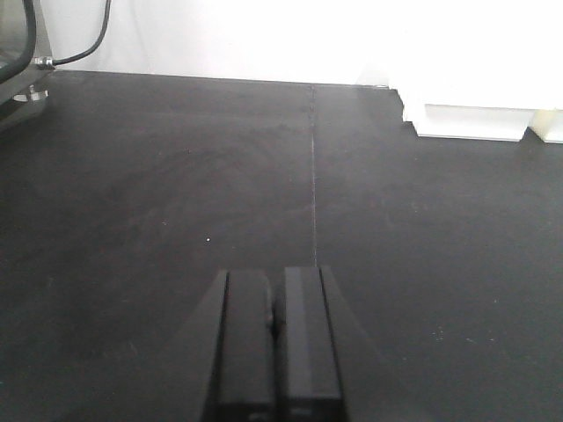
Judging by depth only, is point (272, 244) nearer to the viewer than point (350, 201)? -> yes
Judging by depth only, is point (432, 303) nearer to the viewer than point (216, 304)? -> no
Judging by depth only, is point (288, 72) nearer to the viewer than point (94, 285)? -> no
